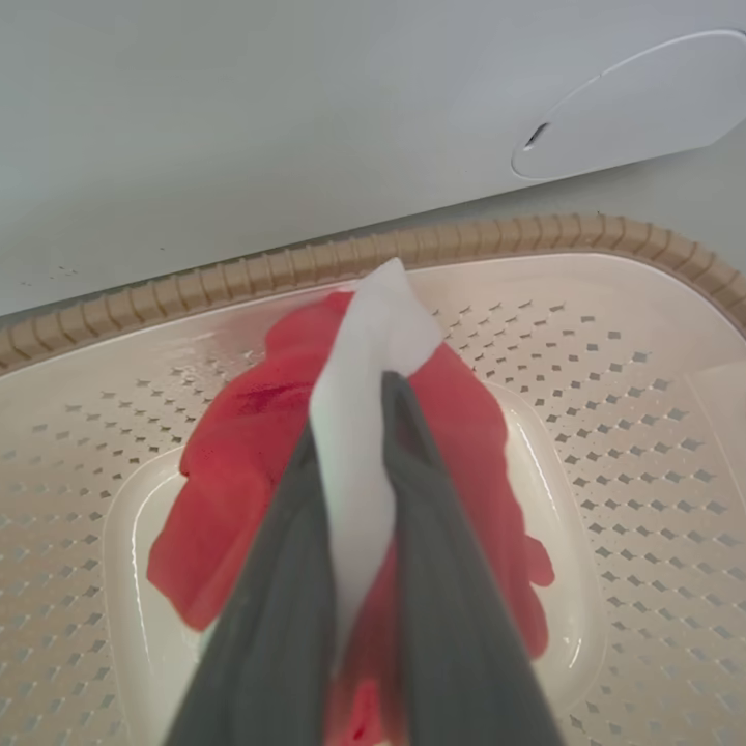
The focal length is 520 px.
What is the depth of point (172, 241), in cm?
26.9
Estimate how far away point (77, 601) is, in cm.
21.5
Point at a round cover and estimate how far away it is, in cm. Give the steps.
Location: (628, 105)
Opposite edges: (532, 133), (744, 77)
Size in the image = sqrt((744 - 532)^2 + (133 - 77)^2) = 219 px
True size ≈ 11.2 cm
Depth = focal length * true size / size in the image = 520 * 11.2 / 219 = 26.6 cm
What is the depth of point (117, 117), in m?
0.174
